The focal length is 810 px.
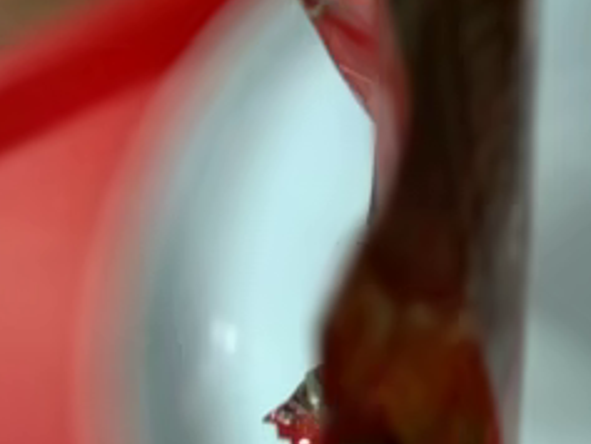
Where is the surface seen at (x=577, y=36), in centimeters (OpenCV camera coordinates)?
(4.9, -3.2, 13.4)

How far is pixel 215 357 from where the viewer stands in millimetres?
153

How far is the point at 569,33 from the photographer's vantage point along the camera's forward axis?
0.439 feet

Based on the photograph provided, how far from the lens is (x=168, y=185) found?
143mm

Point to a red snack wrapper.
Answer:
(412,412)

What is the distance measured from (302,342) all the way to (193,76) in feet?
0.17

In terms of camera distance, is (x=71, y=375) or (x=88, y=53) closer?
(x=88, y=53)

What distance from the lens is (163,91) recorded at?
5.98 inches

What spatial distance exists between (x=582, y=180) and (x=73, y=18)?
9.5 cm

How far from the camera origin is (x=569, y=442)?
15.1 centimetres

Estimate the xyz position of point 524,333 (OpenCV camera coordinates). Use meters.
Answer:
(0.042, 0.021, 0.145)

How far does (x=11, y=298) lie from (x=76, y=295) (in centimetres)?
1.2

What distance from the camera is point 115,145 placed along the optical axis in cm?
15.6

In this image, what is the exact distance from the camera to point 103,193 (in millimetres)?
158

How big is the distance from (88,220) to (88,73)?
0.092 feet

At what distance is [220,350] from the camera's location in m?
0.15

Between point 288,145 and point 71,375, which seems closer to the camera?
point 288,145
